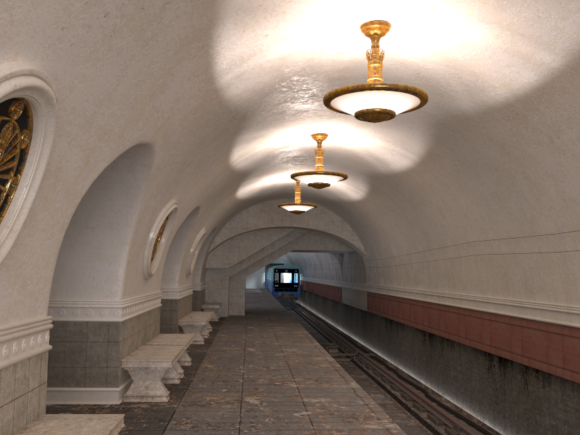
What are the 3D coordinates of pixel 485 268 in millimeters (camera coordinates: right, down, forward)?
(3315, 872, 10420)

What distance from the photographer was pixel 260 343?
45.2ft

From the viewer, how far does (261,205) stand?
20255 mm

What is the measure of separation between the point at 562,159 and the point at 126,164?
4.85m

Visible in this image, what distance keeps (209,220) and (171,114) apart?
9.37 meters

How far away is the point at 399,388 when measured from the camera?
13665mm

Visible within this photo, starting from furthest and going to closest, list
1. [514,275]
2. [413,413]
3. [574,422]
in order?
1. [413,413]
2. [514,275]
3. [574,422]

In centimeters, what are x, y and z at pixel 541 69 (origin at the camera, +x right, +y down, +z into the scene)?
(241, -142, 590)

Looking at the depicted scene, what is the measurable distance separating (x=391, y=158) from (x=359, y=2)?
5954 millimetres

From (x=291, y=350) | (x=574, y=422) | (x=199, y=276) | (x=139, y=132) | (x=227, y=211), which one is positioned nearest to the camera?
(x=139, y=132)

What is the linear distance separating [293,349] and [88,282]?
6.20 meters

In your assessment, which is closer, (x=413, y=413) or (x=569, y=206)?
(x=569, y=206)

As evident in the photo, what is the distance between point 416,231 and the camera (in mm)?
13716

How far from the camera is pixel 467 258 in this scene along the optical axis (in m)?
11.2

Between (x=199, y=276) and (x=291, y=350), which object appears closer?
(x=291, y=350)

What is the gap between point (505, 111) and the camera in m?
7.06

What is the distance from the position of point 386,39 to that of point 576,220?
3159mm

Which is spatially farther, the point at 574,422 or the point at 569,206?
the point at 574,422

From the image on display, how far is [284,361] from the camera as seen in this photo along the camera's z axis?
11.0 meters

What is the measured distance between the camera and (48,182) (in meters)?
4.17

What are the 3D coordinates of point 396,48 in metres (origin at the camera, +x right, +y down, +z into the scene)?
(1.14, -1.81, 6.60)

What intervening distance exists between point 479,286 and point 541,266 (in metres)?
2.45

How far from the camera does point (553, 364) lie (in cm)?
813
